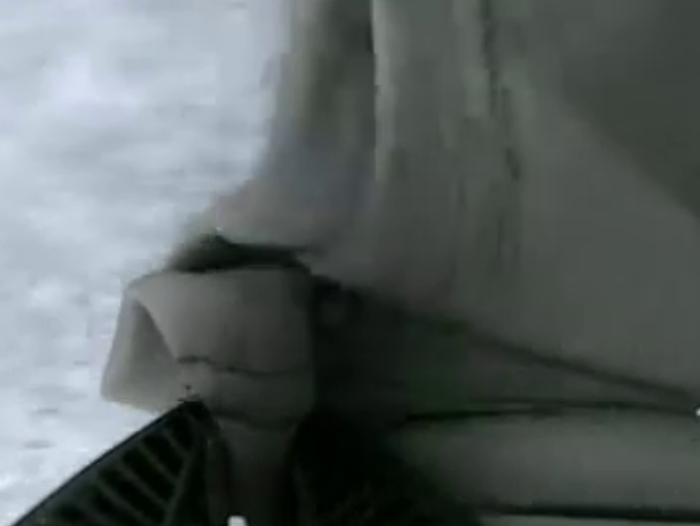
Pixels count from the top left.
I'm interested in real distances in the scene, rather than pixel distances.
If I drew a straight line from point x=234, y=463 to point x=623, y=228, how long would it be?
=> 2.4 inches
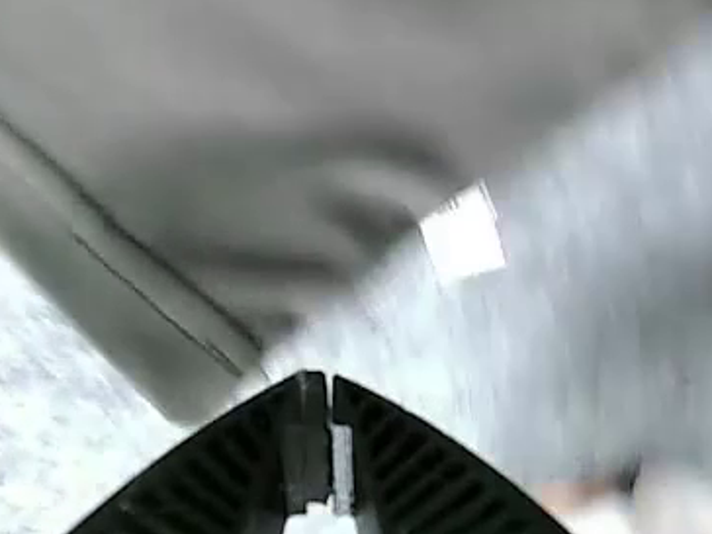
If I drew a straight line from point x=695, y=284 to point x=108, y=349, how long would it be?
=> 5.4 inches
